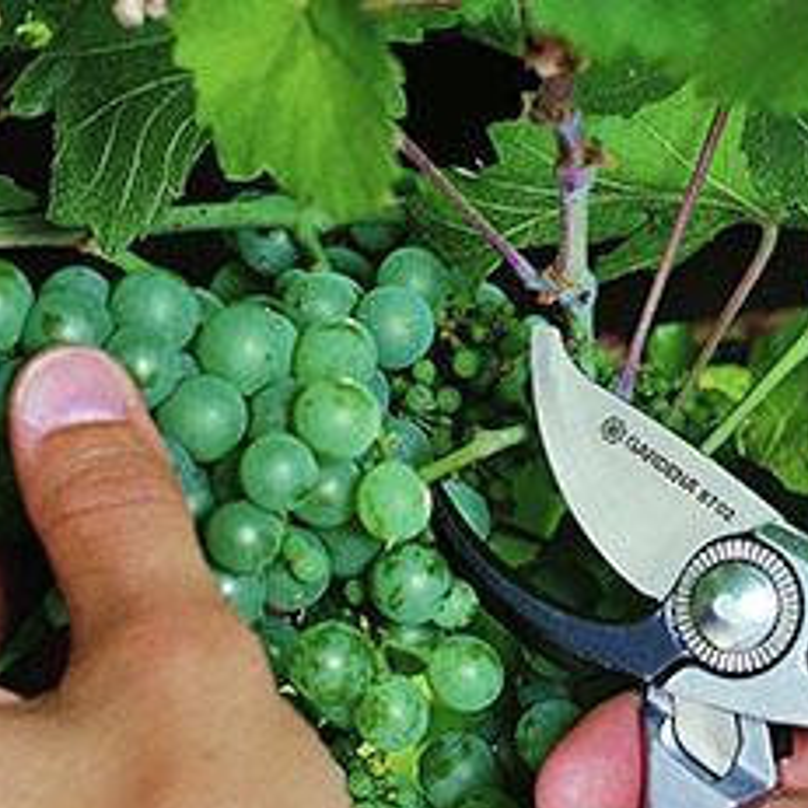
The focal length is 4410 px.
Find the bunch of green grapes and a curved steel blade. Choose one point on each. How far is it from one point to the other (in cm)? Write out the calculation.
Bunch of green grapes: at (295, 557), depth ≈ 74.3 cm
Curved steel blade: at (631, 473), depth ≈ 76.7 cm
Difference in the image plane ≈ 5.9 cm
Depth difference = 76.7 - 74.3 = 2.4 cm
Total distance = sqrt(difference in the image plane^2 + depth difference^2) = sqrt(5.9^2 + 2.4^2) = 6.4 cm
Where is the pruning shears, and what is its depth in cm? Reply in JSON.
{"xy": [722, 757], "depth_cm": 78.8}
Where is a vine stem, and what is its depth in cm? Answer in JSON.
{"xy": [669, 253], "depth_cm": 77.8}
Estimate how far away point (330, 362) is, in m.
0.736
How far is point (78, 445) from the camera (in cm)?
71.6
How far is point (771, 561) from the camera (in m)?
0.761
